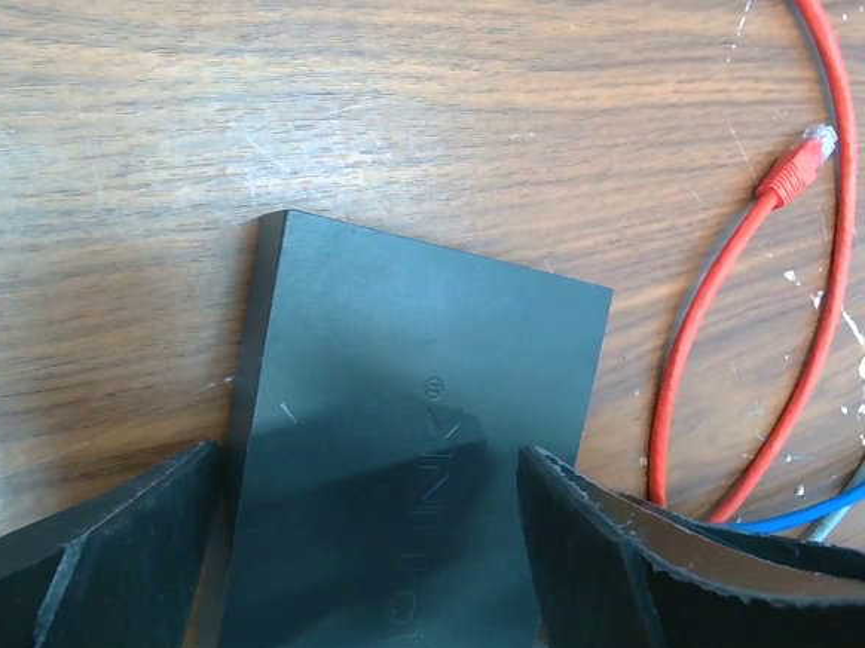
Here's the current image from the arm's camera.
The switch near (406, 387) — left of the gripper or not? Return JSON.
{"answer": false}
